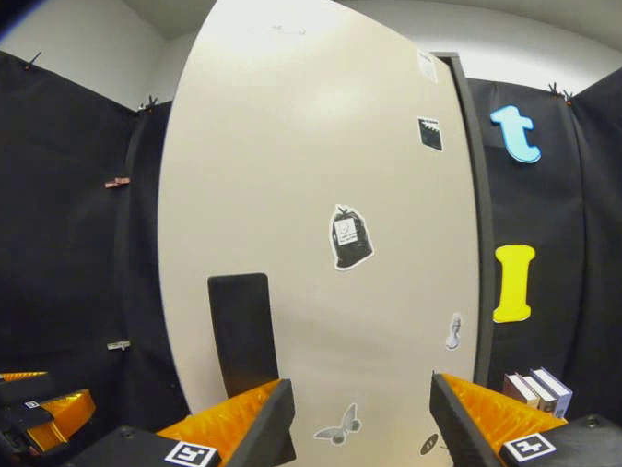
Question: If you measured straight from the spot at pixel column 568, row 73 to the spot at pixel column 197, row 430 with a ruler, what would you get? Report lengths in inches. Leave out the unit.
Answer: 28.0

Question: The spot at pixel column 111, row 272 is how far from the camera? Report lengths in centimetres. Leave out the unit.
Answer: 40.4

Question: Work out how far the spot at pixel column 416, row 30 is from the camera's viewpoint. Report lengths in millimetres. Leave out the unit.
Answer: 392

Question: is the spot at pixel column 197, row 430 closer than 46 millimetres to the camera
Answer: no

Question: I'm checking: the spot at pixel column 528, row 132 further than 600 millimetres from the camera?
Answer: no

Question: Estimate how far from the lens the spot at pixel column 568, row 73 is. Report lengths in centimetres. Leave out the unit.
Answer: 31.0

